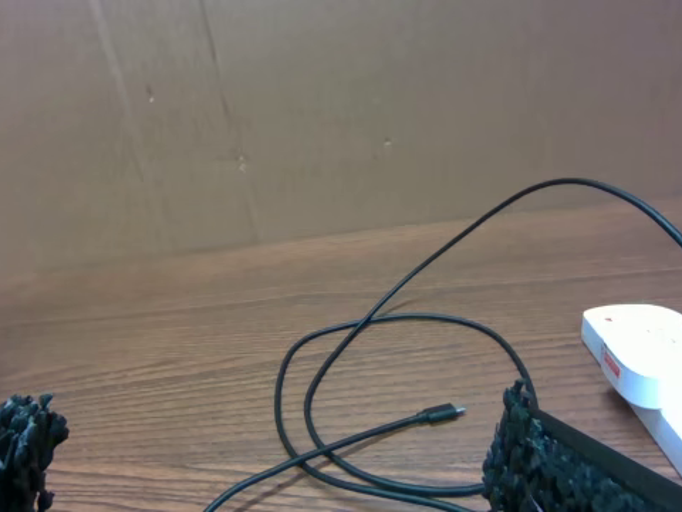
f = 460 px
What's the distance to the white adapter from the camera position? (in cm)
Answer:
24.9 cm
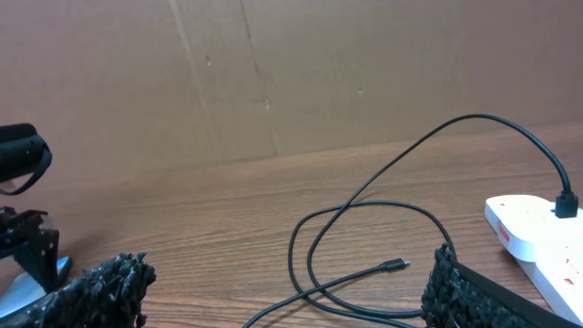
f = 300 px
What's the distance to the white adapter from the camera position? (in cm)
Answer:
24.9 cm
